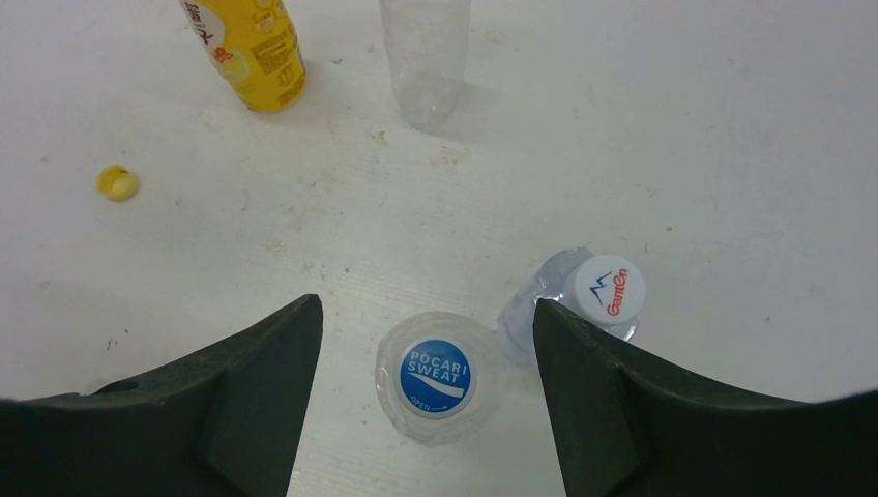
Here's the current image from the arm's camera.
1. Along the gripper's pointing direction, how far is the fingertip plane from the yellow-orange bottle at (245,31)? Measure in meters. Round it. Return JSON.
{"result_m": 0.26}
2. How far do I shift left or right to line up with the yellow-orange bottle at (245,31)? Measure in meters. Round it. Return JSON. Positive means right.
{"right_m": -0.14}
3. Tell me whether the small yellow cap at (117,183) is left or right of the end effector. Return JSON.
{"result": "left"}
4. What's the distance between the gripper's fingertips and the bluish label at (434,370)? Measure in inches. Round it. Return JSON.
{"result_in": 1}
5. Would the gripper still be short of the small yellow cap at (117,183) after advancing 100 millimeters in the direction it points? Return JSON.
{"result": true}
